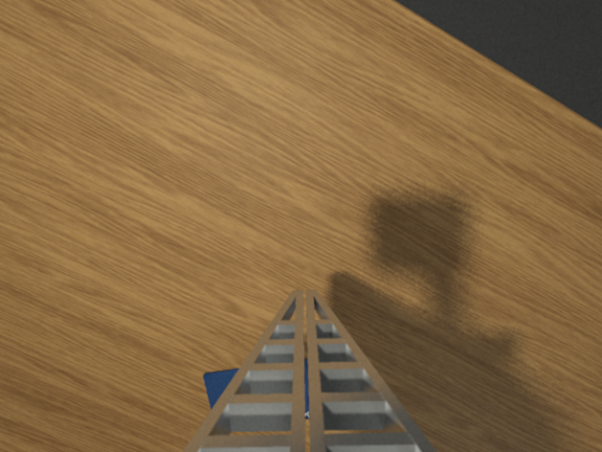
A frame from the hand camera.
**is point (490, 395) closer than 20 centimeters to the camera
(yes/no)**
No

**how far is point (533, 303) from point (490, 395) in real life
Answer in cm. A rough figure will do. Just the number.**
8

**Now find how far point (229, 216) is from point (193, 403). Answer in cm. A rough figure will do. Just the number.**
16

